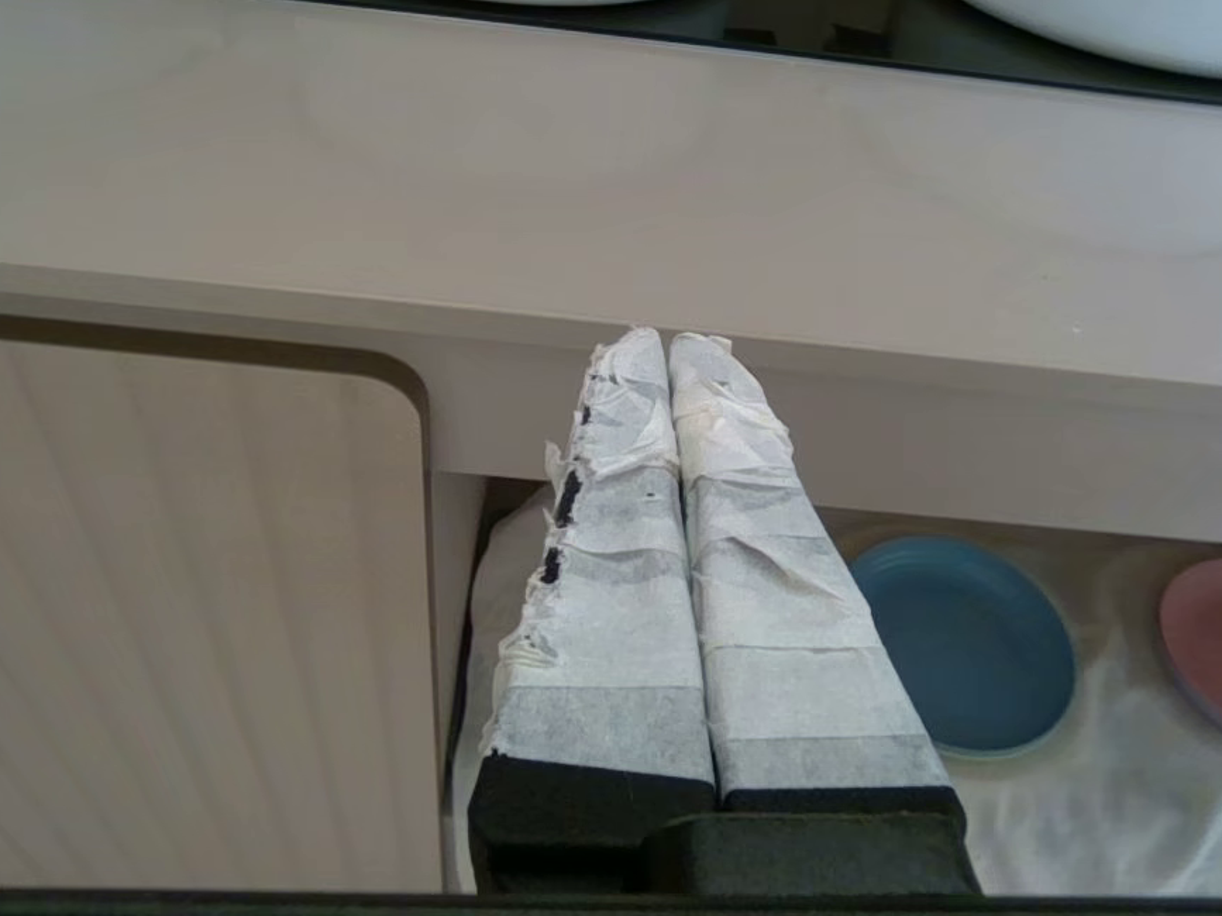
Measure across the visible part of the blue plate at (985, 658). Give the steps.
Physical span ≈ 18.3 cm
Edges: (925, 537), (1028, 744)
Span in pixels = √((1028 - 925)² + (744 - 537)²) = 231 px
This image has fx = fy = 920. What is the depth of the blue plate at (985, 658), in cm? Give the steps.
Distance from the camera = focal length · physical span / span in pixels = 920 · 18.3 / 231 = 72.9 cm
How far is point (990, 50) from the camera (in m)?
0.578
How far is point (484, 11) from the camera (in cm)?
54.0
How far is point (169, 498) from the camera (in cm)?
41.0
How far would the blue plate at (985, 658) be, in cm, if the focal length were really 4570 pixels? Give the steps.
Distance from the camera = focal length · physical span / span in pixels = 4570 · 18.3 / 231 = 362.0 cm
